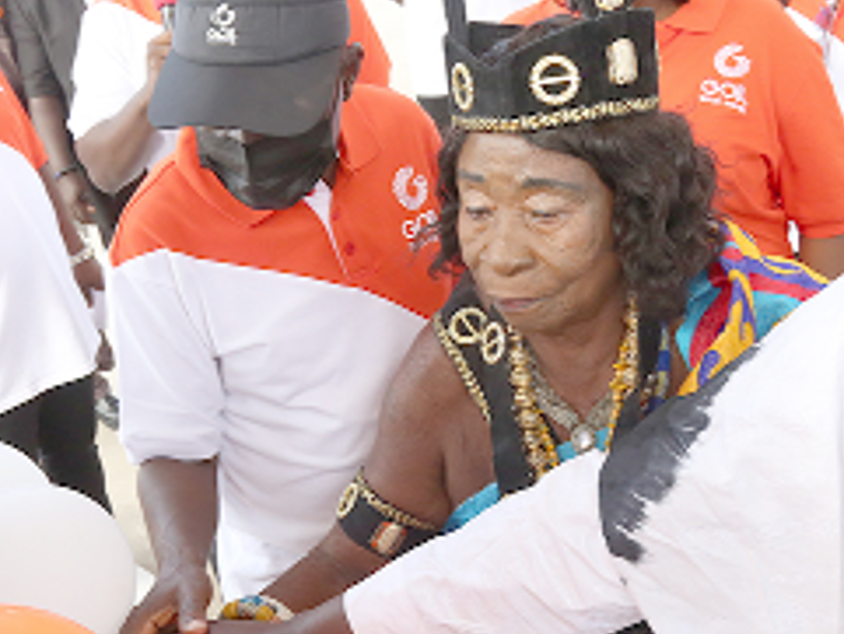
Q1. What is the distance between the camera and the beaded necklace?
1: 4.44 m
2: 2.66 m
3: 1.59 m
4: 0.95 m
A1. 3

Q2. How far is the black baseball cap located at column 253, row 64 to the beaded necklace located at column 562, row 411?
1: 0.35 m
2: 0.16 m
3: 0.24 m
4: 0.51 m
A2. 4

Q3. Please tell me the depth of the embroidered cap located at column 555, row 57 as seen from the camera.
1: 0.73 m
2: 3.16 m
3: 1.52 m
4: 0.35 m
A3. 3

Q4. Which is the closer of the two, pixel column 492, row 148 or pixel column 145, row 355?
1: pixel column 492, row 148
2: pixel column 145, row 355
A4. 1

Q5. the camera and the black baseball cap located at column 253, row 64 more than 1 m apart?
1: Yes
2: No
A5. 1

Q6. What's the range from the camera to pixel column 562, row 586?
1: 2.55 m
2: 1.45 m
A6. 2

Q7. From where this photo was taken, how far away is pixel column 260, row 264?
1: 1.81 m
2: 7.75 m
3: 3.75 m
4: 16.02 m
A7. 1

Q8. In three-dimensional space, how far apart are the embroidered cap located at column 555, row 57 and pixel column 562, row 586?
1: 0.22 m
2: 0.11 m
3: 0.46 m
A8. 3

